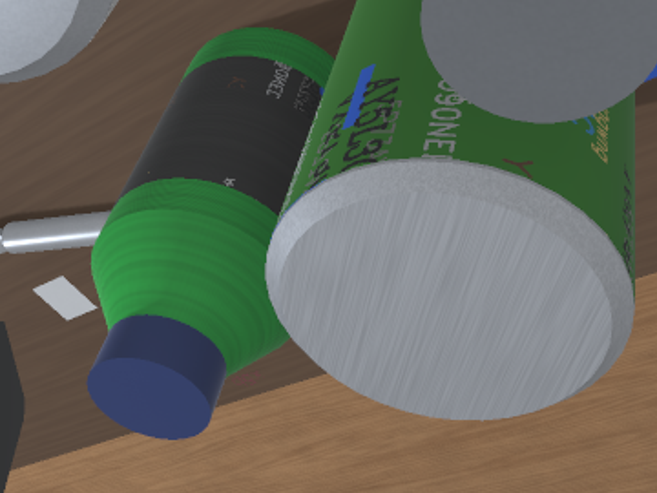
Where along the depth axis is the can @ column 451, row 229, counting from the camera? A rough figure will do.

8in

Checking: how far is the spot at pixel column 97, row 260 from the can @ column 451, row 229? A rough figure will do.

4in

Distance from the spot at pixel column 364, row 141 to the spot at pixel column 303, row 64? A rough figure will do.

4in

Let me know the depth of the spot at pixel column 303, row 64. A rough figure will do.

12in

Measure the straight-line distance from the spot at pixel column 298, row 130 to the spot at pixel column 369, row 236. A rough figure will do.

3in

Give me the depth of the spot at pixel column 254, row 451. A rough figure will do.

67in

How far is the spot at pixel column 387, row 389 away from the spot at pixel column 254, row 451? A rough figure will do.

59in

